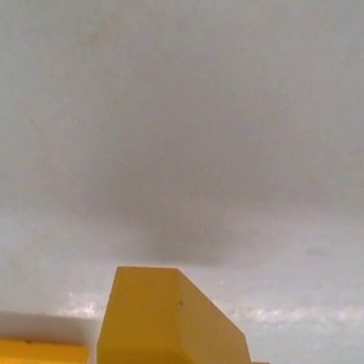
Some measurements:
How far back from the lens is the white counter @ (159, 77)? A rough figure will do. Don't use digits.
fourteen centimetres
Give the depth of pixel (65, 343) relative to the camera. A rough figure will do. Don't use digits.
fifteen centimetres
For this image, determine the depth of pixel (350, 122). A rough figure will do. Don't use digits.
fourteen centimetres
